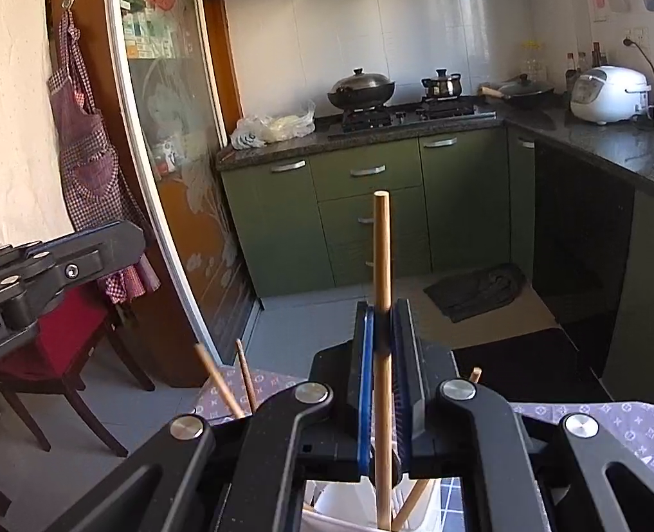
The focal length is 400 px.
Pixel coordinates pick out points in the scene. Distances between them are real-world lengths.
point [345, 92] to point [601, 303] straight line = 133 cm
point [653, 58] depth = 96 cm
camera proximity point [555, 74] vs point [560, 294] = point [560, 294]
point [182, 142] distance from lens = 139 cm
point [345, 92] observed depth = 163 cm
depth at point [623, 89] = 101 cm
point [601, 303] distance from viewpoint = 98 cm
